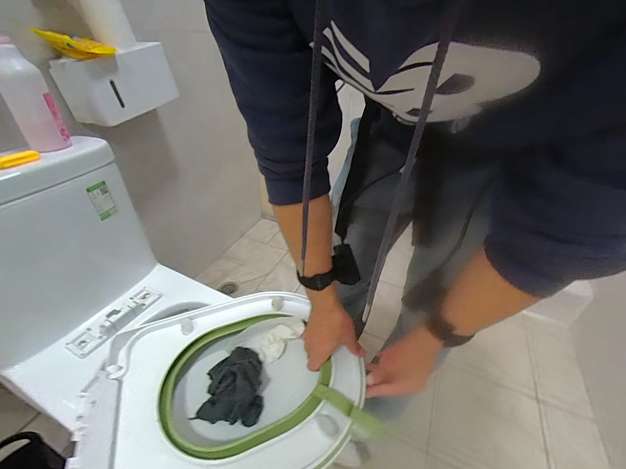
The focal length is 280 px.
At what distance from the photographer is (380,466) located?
0.746m

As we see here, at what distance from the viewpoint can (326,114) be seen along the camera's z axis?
32.2 cm

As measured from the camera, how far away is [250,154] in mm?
1430

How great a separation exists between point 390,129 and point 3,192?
0.628m

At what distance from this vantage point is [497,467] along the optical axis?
0.740 meters

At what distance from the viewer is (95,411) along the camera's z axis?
46.3cm

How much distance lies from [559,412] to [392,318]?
0.527 m

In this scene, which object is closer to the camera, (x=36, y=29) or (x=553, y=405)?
(x=36, y=29)

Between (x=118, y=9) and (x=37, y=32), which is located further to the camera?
(x=118, y=9)

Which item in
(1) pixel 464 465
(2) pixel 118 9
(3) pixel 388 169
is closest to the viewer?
(3) pixel 388 169

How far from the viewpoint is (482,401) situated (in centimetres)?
85.0

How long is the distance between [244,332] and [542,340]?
3.440 feet

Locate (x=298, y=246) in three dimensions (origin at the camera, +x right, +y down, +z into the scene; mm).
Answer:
(-21, 18, 415)

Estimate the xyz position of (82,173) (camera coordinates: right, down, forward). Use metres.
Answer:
(-0.455, -0.121, 0.561)

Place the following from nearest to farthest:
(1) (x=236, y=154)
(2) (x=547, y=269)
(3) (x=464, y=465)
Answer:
1. (2) (x=547, y=269)
2. (3) (x=464, y=465)
3. (1) (x=236, y=154)

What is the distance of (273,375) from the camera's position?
526 millimetres

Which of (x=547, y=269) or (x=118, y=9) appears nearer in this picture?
(x=547, y=269)

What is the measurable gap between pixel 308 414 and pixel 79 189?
593mm

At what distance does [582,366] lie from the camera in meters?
0.939

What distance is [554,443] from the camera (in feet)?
2.541

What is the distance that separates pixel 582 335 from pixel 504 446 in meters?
0.520

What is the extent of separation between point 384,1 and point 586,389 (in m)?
1.251

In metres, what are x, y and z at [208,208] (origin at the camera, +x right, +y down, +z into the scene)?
(-0.465, -0.115, 1.263)
